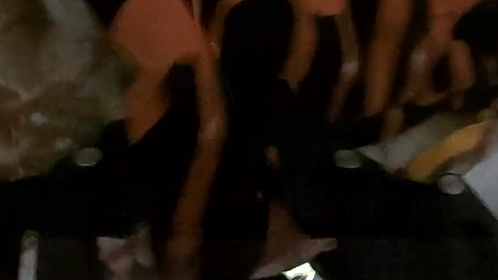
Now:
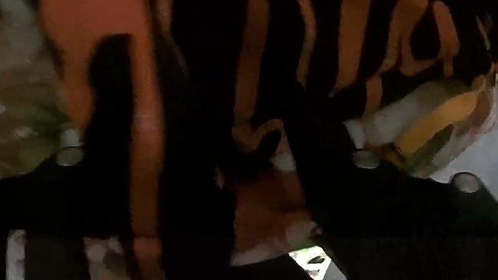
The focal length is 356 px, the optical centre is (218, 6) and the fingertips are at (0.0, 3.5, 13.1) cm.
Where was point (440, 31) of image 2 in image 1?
[452, 67]
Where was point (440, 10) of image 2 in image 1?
[457, 47]
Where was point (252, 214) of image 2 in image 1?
[279, 227]
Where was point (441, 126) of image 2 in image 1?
[448, 154]
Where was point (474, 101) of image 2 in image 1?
[478, 133]
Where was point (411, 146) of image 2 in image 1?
[421, 171]
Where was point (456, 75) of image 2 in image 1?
[465, 108]
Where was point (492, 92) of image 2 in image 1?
[493, 125]
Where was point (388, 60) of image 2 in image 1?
[408, 91]
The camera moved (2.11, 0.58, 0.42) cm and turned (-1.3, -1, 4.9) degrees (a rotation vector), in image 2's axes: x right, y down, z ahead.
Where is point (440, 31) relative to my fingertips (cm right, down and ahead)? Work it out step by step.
Match in image 1: (452, 67)
Lens distortion: too large to triangulate
Estimated depth ~ 15.5 cm
Right of the camera ~ 11.3 cm
Down from the camera ~ 1.3 cm
From the fingertips = (right, down, depth) - fingertips = (11.3, 1.3, 15.5) - (0.0, 3.5, 13.1) = (11.3, -2.2, 2.4) cm
Between the fingers? no
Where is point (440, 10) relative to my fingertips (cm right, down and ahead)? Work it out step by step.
Match in image 1: (457, 47)
Lens distortion: too large to triangulate
Estimated depth ~ 15.4 cm
Right of the camera ~ 11.2 cm
Down from the camera ~ 0.2 cm
From the fingertips = (right, down, depth) - fingertips = (11.2, 0.2, 15.4) - (0.0, 3.5, 13.1) = (11.2, -3.3, 2.3) cm
Between the fingers? no
